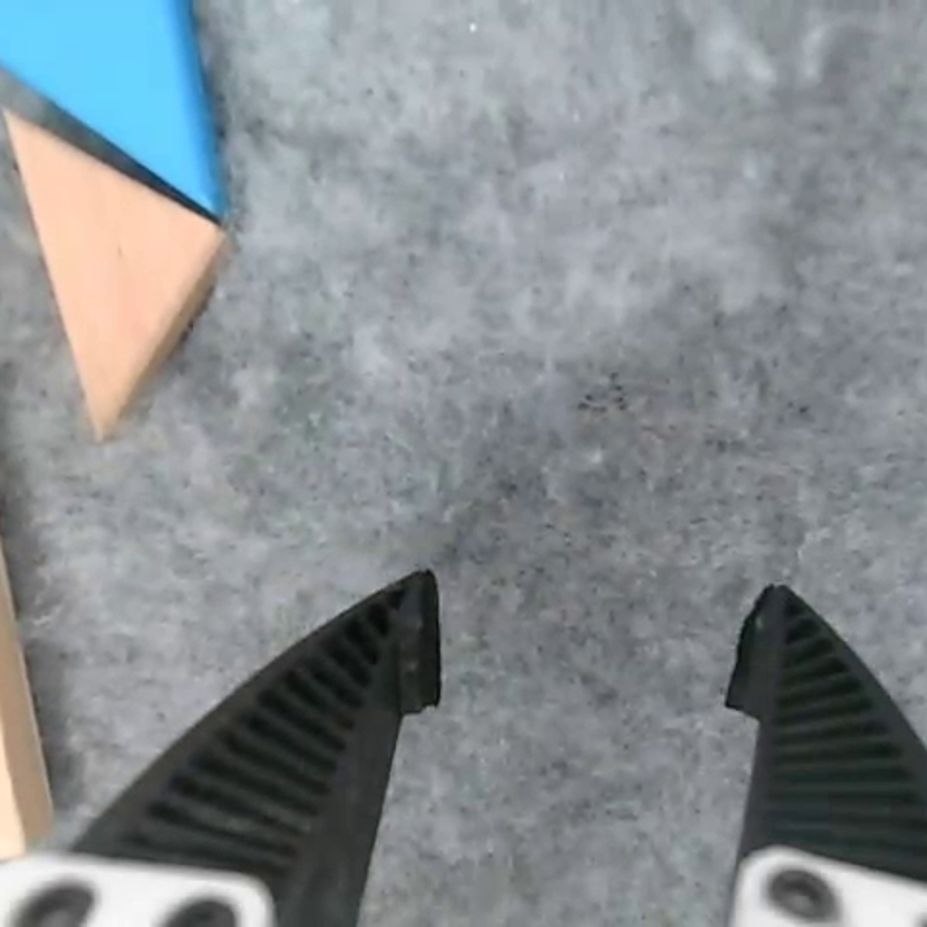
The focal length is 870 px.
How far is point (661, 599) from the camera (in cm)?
13.9
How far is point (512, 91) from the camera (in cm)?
13.1
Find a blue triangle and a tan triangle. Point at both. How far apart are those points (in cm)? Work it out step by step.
Blue triangle: at (116, 62), depth ≈ 12.1 cm
Tan triangle: at (130, 255), depth ≈ 12.3 cm
Gap in the image plane ≈ 2.6 cm
Depth gap = 12.3 − 12.1 = 0.2 cm
Straight-line distance = √(gap in the image plane² + depth gap²) = √(2.6² + 0.2²) = 2.6 cm
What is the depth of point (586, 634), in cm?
13.9
